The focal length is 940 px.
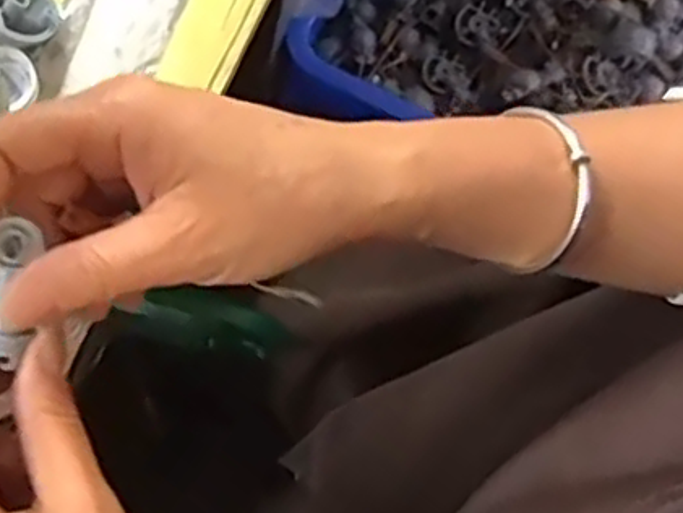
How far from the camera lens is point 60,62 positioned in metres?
0.39

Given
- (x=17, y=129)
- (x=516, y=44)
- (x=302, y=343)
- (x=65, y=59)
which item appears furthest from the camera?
(x=516, y=44)

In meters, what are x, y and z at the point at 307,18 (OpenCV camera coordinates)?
(-0.029, -0.205, 0.799)

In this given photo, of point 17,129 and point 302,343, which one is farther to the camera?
point 302,343

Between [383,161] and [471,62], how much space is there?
618 millimetres

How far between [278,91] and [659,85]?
1.077 feet

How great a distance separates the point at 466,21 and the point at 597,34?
0.11 metres

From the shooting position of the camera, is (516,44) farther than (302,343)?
Yes

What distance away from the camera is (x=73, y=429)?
26.6 cm

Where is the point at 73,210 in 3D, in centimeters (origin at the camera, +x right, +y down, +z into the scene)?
(-8.3, -1.4, 28.4)

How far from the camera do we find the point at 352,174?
0.916ft

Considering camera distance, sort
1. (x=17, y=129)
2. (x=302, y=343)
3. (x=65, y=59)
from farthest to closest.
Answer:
(x=302, y=343), (x=65, y=59), (x=17, y=129)

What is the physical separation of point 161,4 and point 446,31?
1.726ft

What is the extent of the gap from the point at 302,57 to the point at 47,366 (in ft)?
1.88

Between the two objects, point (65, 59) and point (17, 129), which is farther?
point (65, 59)

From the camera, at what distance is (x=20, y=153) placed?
0.26 m

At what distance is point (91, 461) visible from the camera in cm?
26.5

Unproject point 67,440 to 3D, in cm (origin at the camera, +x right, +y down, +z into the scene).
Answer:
(-7.7, 5.2, 26.2)

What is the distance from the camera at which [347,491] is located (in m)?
0.42

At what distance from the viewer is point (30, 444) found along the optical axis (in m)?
0.26

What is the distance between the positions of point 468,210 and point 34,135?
0.14 metres

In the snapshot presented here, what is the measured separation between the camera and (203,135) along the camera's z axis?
26.8 centimetres

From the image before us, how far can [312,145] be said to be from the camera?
0.28 m
